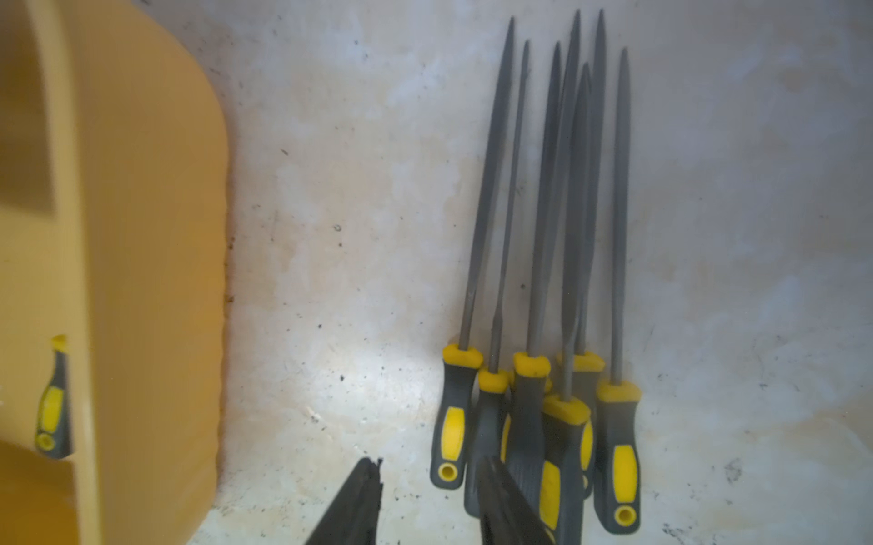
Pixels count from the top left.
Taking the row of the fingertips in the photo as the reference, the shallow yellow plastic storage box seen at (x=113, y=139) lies above it.
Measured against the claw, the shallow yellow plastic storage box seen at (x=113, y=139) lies left.
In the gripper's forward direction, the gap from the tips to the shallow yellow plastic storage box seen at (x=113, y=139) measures 1.7 centimetres.
